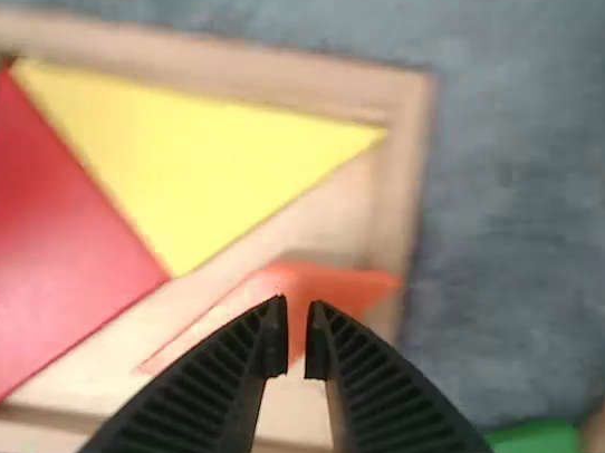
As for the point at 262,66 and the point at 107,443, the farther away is the point at 262,66.
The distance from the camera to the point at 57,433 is 5.5in.
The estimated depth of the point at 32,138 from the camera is 5.2in.
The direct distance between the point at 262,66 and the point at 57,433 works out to 4.5in.
